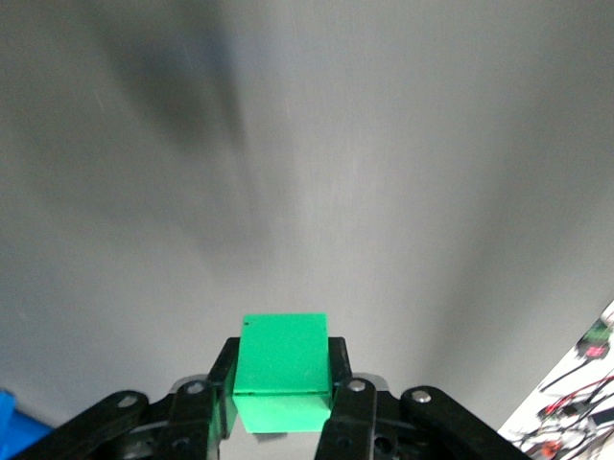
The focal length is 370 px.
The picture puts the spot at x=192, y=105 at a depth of 18 centimeters.
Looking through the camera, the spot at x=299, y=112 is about 19 centimeters away.
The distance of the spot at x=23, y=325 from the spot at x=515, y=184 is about 37 centimeters.
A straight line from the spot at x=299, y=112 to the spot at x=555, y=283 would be 31 centimeters long.
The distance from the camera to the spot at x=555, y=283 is 36 centimeters.
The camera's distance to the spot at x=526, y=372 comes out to 51 centimeters.
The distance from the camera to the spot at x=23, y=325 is 27 centimeters.
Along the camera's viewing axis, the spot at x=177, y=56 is 16 centimeters out.
